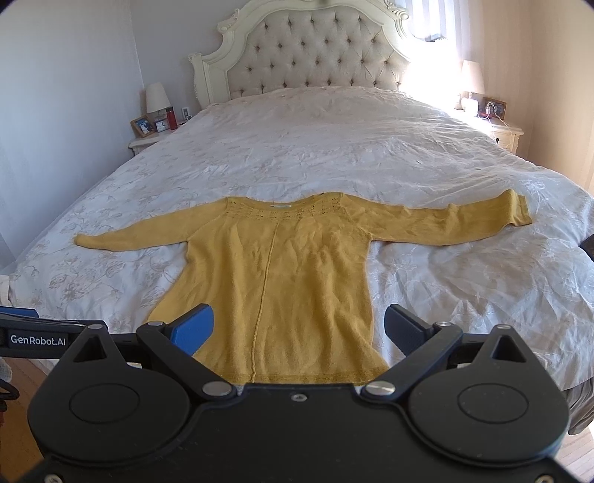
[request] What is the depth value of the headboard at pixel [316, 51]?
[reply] roughly 62.6 inches
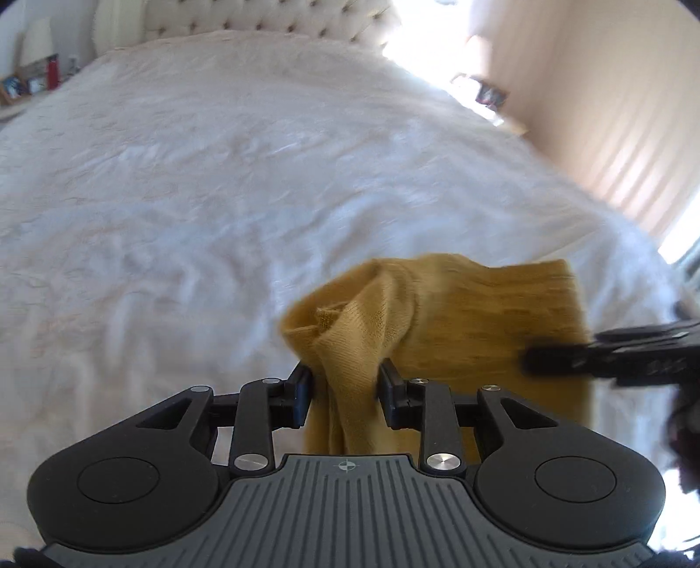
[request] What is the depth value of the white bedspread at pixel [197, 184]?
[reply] roughly 16.3 inches
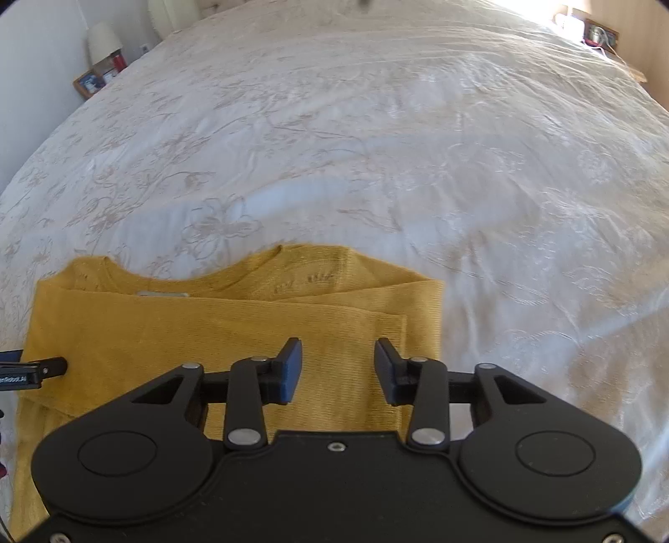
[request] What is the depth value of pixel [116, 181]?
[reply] roughly 14.2 inches
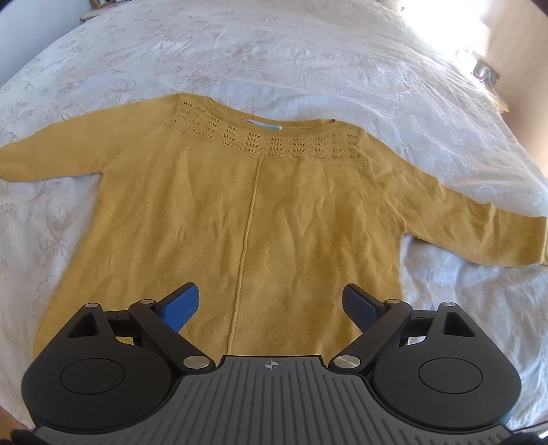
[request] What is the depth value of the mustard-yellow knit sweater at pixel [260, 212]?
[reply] roughly 11.6 inches
